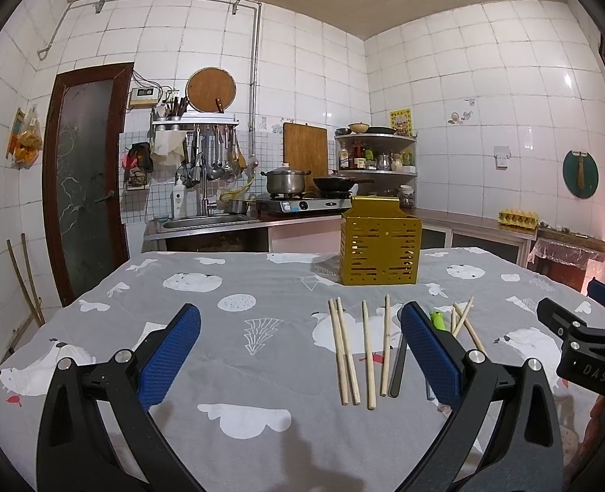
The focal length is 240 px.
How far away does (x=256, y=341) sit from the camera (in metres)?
0.28

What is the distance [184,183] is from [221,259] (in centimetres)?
109.0

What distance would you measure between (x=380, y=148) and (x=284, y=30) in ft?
4.79

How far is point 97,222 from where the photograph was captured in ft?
3.83

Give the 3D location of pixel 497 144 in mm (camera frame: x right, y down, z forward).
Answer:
(1494, -753, 1291)

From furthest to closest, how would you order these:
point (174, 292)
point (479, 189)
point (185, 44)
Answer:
point (479, 189) → point (185, 44) → point (174, 292)

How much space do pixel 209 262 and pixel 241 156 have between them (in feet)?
4.04

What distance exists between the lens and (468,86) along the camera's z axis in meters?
1.33

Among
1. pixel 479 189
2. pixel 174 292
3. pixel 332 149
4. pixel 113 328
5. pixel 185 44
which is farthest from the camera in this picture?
pixel 332 149

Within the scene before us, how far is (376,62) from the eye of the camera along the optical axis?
6.624 feet

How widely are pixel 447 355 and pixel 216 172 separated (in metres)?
1.60

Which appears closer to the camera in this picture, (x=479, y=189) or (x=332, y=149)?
(x=479, y=189)

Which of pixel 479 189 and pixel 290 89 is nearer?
pixel 479 189

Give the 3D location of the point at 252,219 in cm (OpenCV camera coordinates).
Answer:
(-27.0, -14.3, 128.2)

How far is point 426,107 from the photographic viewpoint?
172.8cm

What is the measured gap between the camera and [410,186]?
78.72 inches

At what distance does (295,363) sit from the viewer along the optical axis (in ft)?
0.80

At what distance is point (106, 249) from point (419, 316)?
1769 millimetres

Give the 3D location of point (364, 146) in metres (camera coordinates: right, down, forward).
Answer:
(0.573, -0.906, 2.064)

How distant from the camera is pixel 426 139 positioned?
182.9 centimetres

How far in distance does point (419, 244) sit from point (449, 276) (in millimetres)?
129

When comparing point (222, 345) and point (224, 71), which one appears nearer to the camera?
point (222, 345)

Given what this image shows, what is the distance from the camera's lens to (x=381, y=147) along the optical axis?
2067mm
